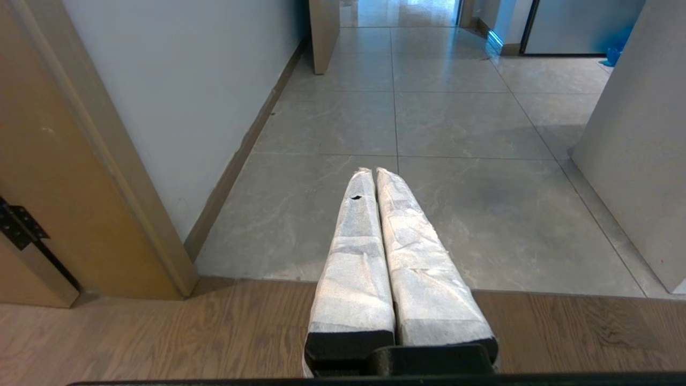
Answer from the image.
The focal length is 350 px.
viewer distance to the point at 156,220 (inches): 30.2
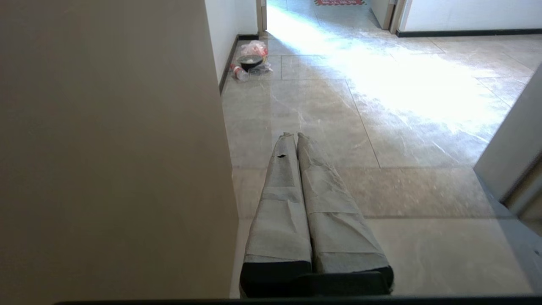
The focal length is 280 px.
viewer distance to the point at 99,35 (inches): 9.1
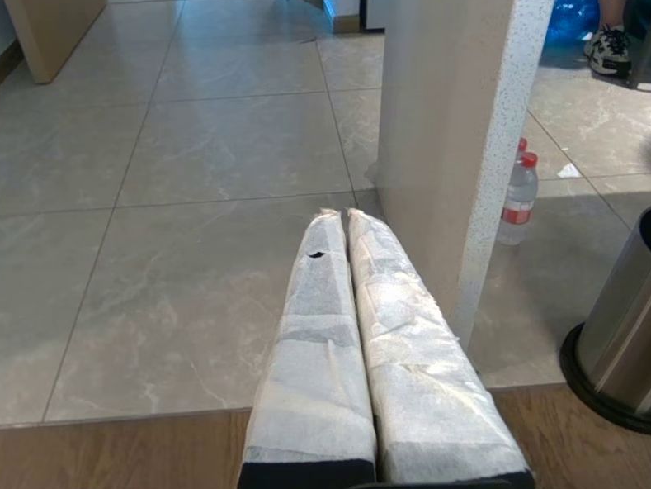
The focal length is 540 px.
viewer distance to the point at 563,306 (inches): 42.8
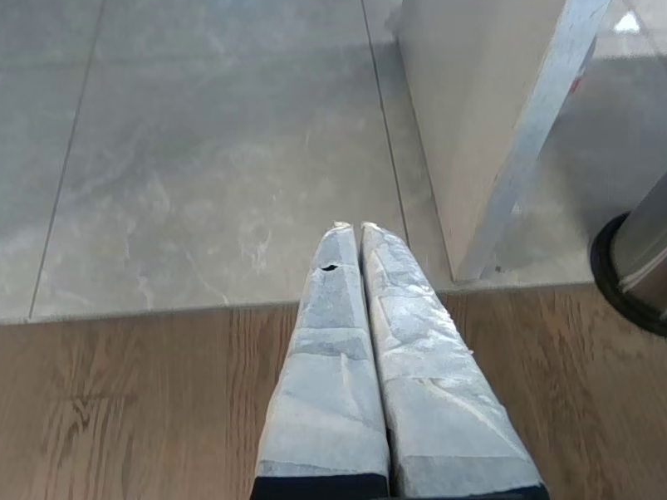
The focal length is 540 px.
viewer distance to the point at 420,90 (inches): 40.1
